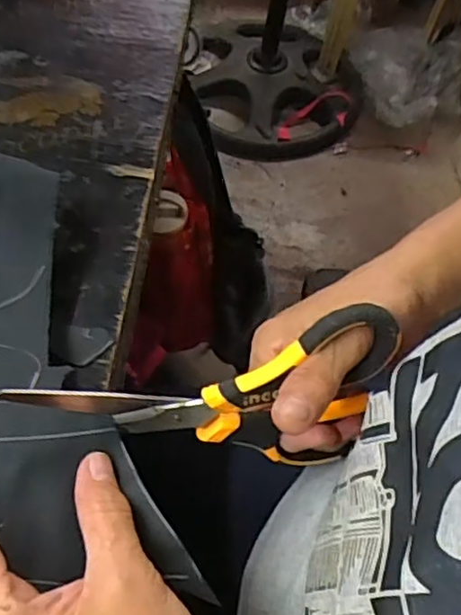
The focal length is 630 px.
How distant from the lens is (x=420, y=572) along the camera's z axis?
223mm

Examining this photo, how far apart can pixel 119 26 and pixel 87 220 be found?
0.205 m

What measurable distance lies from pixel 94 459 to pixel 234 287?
0.679 metres

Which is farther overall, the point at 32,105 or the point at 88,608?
the point at 32,105

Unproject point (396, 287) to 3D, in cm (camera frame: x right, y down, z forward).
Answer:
(7.8, -1.0, 31.4)

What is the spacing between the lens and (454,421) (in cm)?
23.5

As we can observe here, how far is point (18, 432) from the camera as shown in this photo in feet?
0.884

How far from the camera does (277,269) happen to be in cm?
126.1

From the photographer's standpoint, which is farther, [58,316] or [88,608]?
[58,316]

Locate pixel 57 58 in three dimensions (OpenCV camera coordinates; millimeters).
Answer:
(-134, -191, 472)

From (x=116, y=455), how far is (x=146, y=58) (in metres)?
0.329

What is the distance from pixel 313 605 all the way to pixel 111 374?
0.493 ft

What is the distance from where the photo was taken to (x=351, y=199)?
1.408 meters

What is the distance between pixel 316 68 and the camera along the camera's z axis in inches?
61.52

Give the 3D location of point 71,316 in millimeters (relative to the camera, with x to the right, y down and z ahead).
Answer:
(-91, 5, 349)

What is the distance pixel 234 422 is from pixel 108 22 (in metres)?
0.360

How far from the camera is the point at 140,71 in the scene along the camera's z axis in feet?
1.552

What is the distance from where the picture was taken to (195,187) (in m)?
0.759

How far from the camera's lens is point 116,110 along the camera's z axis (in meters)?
0.448

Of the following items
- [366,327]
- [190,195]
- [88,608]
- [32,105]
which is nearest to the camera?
[88,608]

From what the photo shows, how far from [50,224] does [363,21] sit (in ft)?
4.789

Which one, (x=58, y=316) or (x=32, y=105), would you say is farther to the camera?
(x=32, y=105)

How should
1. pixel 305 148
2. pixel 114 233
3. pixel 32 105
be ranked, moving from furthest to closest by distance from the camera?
pixel 305 148 → pixel 32 105 → pixel 114 233
